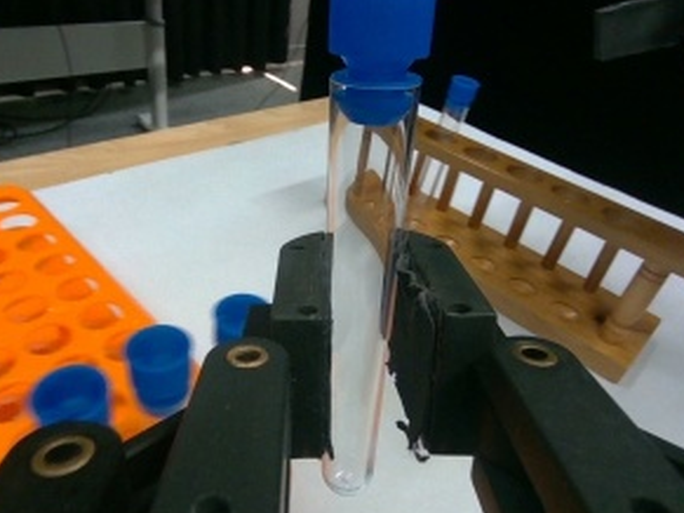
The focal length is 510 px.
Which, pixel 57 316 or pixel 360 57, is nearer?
pixel 360 57

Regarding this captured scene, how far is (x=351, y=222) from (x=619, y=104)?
1.03m

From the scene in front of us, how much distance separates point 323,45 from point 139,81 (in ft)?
3.48

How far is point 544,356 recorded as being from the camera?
74 millimetres

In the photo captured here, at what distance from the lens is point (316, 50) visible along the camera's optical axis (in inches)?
60.01

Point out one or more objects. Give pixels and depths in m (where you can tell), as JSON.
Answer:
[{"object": "clear tube", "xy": [363, 269]}, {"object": "blue cap", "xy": [384, 31], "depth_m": 0.064}]

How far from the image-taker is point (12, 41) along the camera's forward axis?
140.3 centimetres

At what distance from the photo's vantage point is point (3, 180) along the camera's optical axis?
408mm

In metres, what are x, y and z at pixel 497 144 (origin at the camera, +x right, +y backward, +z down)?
(0.172, -0.579, -0.124)

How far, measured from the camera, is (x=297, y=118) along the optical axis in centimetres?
60.8

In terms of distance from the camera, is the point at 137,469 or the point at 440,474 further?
the point at 440,474

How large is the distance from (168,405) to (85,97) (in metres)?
2.25

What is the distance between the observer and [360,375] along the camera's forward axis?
0.09 meters

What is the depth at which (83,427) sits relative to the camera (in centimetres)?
6.1

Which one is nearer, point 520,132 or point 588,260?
point 588,260

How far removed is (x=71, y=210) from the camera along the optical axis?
13.99 inches

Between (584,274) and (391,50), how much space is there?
1.222 ft

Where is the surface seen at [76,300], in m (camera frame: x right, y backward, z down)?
(-0.122, -0.227, 0.020)
